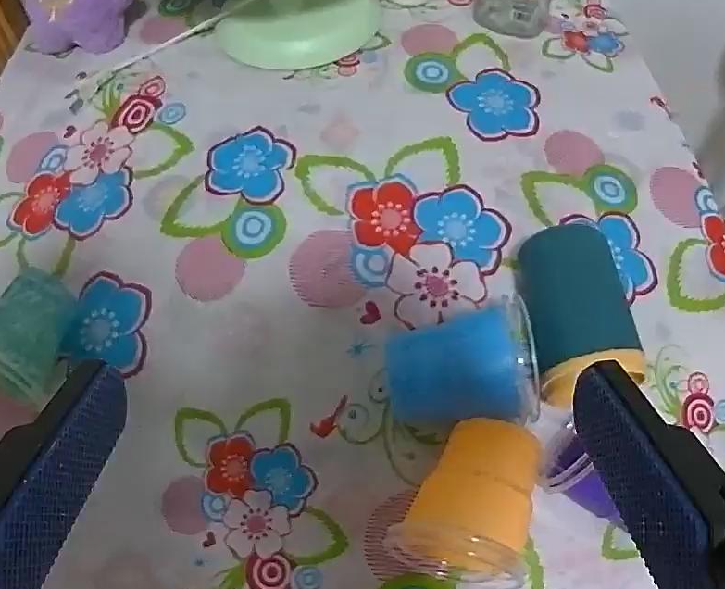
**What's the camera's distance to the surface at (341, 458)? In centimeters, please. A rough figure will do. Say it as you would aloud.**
Thirty-four centimetres.

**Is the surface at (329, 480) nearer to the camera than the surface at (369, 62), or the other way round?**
The surface at (329, 480).

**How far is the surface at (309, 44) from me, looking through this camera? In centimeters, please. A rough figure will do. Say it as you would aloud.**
Fifty centimetres.

